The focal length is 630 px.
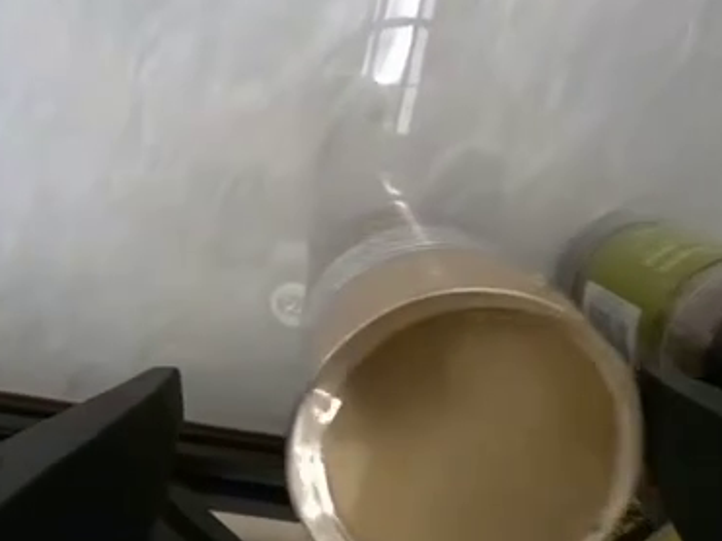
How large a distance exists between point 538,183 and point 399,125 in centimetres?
4.9

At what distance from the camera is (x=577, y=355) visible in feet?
0.335

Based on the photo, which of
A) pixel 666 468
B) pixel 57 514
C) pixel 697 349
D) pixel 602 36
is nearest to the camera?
pixel 57 514

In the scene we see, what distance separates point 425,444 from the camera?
0.343ft

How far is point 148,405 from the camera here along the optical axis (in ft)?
0.302

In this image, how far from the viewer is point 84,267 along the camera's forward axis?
0.673 feet

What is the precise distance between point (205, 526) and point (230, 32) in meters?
0.143

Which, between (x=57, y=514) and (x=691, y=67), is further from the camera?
(x=691, y=67)

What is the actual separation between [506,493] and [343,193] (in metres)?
0.119

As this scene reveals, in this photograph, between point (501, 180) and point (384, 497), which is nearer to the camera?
point (384, 497)

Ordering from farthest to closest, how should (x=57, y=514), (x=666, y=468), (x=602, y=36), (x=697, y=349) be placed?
1. (x=602, y=36)
2. (x=697, y=349)
3. (x=666, y=468)
4. (x=57, y=514)

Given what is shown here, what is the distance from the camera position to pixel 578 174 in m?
0.207

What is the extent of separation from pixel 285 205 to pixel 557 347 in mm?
122

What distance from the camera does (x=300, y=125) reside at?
198 mm

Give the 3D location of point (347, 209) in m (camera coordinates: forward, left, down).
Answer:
(0.205, 0.005, -0.020)

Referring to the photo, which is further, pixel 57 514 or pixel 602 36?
pixel 602 36

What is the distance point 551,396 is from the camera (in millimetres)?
104

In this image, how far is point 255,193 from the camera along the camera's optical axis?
20.2 centimetres

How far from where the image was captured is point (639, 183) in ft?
0.685

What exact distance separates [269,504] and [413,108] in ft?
0.457

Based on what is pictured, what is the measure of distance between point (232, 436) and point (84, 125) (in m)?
0.113

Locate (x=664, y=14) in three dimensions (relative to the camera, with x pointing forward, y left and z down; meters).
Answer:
(0.196, -0.094, -0.079)

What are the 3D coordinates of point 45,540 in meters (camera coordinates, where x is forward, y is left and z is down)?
(0.068, 0.035, 0.030)
